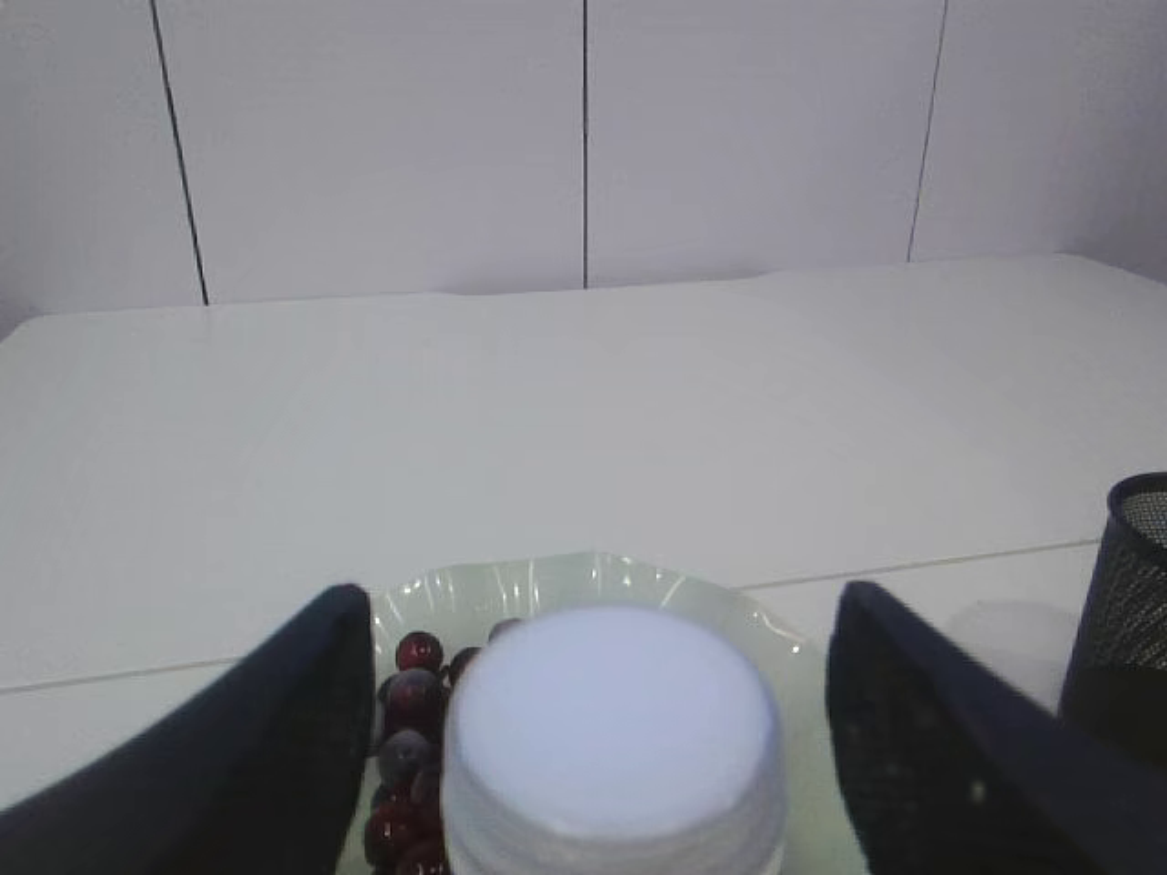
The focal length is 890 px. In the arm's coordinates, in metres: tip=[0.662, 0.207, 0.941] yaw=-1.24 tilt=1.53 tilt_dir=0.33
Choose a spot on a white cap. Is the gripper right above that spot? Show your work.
White cap: pixel (611, 731)
Spot straight below the gripper: (601, 643)
Offset right in the picture ≈ 0.001 m
Offset up in the picture ≈ -0.022 m
Picture right, in the arm's axes = (cos(yaw), sin(yaw)) = (cos(-1.24), sin(-1.24)) = (0.325, -0.946)
Picture up, in the arm's axes = (-sin(yaw), cos(yaw)) = (0.946, 0.325)
Move = offset right * picture right + offset up * picture up = 0.001 * (0.325, -0.946) + (-0.022) * (0.946, 0.325) = (-0.020, -0.008) m
Goal = tip + move = (0.662, 0.207) + (-0.020, -0.008) = (0.642, 0.199) m
Length of the move = sqrt((-0.020)^2 + (-0.008)^2) = 0.022 m
Lined up (within 0.02 m)? 0.022 >= 0.02, so no
